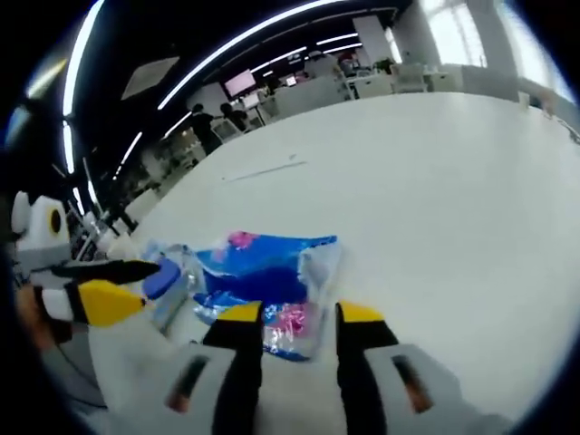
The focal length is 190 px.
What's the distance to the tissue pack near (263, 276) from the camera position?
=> From where the picture was taken, the tissue pack near (263, 276) is about 0.131 m away.
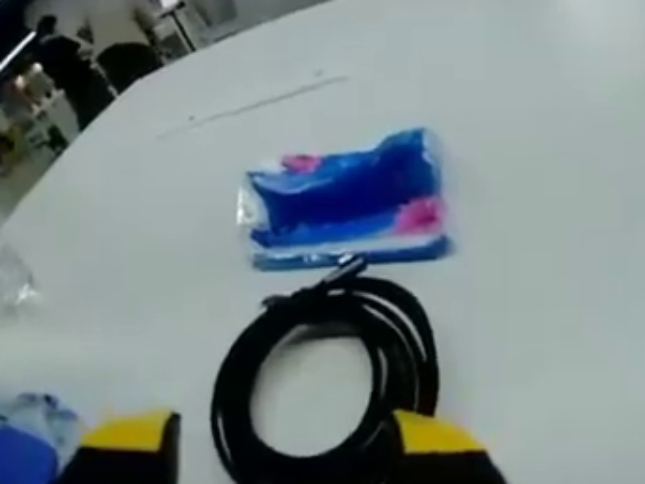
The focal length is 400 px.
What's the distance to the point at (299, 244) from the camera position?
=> From where the picture was taken, the point at (299, 244) is about 0.253 m away.
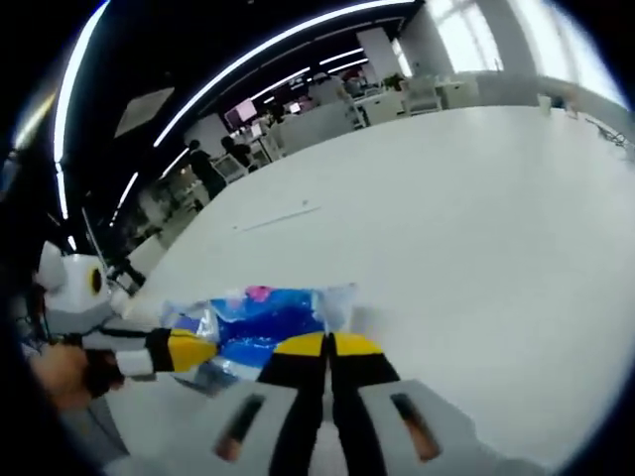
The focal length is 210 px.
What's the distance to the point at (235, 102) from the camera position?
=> From where the picture was taken, the point at (235, 102) is about 4.071 m away.
